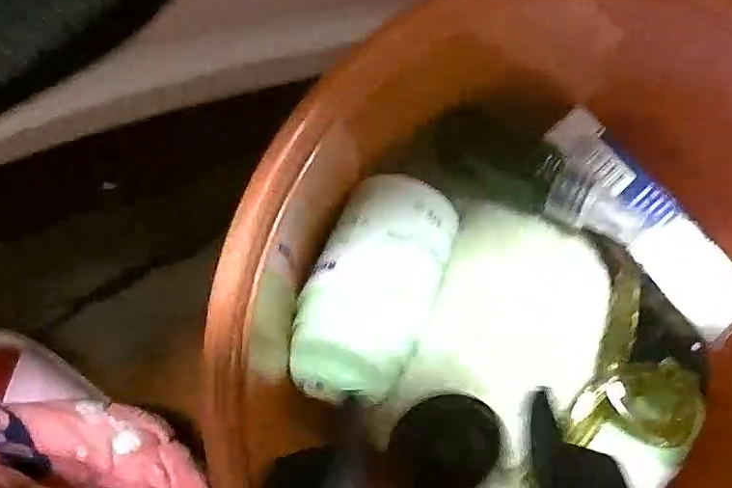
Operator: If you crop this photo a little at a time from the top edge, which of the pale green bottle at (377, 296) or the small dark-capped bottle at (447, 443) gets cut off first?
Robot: The pale green bottle
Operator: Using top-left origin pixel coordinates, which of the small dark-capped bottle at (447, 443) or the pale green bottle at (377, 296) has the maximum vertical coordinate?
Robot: The small dark-capped bottle
